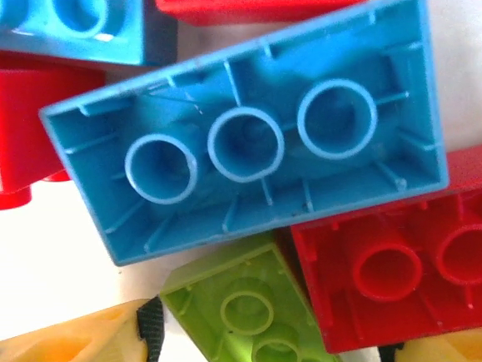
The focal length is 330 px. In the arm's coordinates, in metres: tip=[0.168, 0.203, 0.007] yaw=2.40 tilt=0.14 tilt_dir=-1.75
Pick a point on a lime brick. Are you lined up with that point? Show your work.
Lime brick: at (250, 321)
Spot straight below the gripper: (268, 315)
Gap right in the image ≈ -0.005 m
Gap up in the image ≈ 0.007 m
Image right, in the arm's axes = (cos(yaw), sin(yaw)) = (cos(2.40), sin(2.40)) = (-0.737, 0.675)
Image up, in the arm's axes = (-sin(yaw), cos(yaw)) = (-0.675, -0.737)
Move = gap right · image right + gap up · image up = -0.005 · (-0.737, 0.675) + 0.007 · (-0.675, -0.737) = (-0.001, -0.009) m
New position = tip + move = (0.168, 0.203) + (-0.001, -0.009) = (0.167, 0.194) m
Distance to move = √((-0.001)² + (-0.009)²) = 0.009 m
Lined up (within 0.02 m)? 0.009 < 0.02, so yes
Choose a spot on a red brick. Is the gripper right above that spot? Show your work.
Red brick: at (392, 271)
Spot straight below the gripper: (268, 315)
Gap right in the image ≈ 0.027 m
Gap up in the image ≈ 0.025 m
Image right, in the arm's axes = (cos(yaw), sin(yaw)) = (cos(2.40), sin(2.40)) = (-0.737, 0.675)
Image up, in the arm's axes = (-sin(yaw), cos(yaw)) = (-0.675, -0.737)
Move = gap right · image right + gap up · image up = 0.027 · (-0.737, 0.675) + 0.025 · (-0.675, -0.737) = (-0.037, 0.000) m
New position = tip + move = (0.168, 0.203) + (-0.037, 0.000) = (0.131, 0.203) m
Distance to move = √((-0.037)² + 0.000²) = 0.037 m
Lined up (within 0.02 m)? 0.037 ≥ 0.02, so no
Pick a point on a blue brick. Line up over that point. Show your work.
Blue brick: at (250, 129)
Spot straight below the gripper: (268, 315)
Gap right in the image ≈ -0.004 m
Gap up in the image ≈ 0.053 m
Image right, in the arm's axes = (cos(yaw), sin(yaw)) = (cos(2.40), sin(2.40)) = (-0.737, 0.675)
Image up, in the arm's axes = (-sin(yaw), cos(yaw)) = (-0.675, -0.737)
Move = gap right · image right + gap up · image up = -0.004 · (-0.737, 0.675) + 0.053 · (-0.675, -0.737) = (-0.033, -0.042) m
New position = tip + move = (0.168, 0.203) + (-0.033, -0.042) = (0.135, 0.161) m
Distance to move = √((-0.033)² + (-0.042)²) = 0.053 m
Lined up to begin with (within 0.02 m)? 0.053 ≥ 0.02, so no
